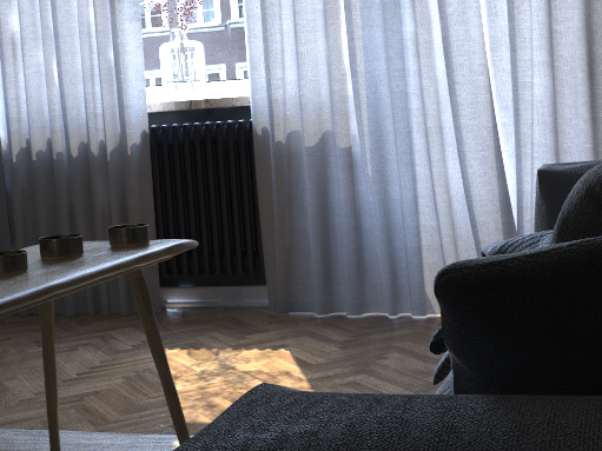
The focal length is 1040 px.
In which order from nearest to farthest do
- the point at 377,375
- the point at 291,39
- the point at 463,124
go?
the point at 377,375, the point at 463,124, the point at 291,39

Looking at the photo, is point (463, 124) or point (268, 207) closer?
point (463, 124)

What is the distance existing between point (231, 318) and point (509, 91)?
1333 millimetres

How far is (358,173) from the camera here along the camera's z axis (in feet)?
12.5

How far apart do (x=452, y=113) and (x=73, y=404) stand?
1616mm

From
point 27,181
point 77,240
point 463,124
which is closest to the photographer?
point 77,240

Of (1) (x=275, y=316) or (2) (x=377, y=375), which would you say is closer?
(2) (x=377, y=375)

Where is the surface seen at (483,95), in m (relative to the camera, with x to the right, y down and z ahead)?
(0.64, -0.45, 3.62)

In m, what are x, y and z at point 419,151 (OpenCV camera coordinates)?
(0.42, -0.26, 3.71)

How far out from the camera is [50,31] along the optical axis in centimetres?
412

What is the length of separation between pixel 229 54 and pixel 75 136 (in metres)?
0.72

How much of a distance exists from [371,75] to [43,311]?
2077mm

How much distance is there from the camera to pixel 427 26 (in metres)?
3.61

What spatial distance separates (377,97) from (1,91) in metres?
1.57

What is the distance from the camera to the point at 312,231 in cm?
386

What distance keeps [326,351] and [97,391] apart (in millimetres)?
731

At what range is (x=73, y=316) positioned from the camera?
425 cm

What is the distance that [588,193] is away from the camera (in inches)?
33.0

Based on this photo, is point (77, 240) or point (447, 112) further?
point (447, 112)

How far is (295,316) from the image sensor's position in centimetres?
393

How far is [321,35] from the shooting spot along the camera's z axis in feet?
12.5

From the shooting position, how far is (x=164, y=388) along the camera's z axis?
1.88m

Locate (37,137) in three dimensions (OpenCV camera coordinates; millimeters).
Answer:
(-1054, -354, 4195)
